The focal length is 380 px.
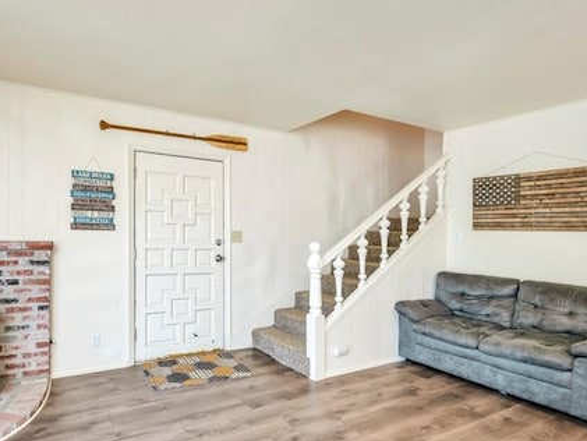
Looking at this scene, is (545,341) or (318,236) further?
(318,236)

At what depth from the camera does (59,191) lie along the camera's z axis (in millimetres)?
2953

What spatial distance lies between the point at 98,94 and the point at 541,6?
3.08 m

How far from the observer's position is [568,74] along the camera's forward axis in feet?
10.1

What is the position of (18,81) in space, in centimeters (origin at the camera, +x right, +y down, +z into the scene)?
(-220, -112, 271)

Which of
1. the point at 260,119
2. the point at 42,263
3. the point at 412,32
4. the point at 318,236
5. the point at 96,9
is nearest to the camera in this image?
the point at 96,9

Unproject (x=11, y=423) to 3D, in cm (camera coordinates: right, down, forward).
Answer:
(-176, 127, 212)

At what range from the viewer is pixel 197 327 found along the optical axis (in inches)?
149

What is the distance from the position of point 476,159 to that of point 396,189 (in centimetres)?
144

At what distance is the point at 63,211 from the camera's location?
297 centimetres

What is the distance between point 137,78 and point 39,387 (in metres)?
2.50

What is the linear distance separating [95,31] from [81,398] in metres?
2.56

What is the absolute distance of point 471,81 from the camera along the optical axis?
10.4 feet

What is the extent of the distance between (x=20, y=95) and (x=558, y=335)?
4741mm

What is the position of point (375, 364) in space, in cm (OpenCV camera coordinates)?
(74, 138, 382)

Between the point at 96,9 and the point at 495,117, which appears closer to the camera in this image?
the point at 96,9

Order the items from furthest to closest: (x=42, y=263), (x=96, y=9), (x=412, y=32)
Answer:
(x=42, y=263), (x=412, y=32), (x=96, y=9)

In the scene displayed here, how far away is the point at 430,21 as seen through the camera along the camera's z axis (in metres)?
2.25

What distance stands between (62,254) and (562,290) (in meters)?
4.19

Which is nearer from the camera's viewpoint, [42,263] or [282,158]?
[42,263]

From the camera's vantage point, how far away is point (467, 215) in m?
4.45

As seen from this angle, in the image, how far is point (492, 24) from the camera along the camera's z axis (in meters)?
2.31

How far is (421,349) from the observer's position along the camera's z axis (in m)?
3.81
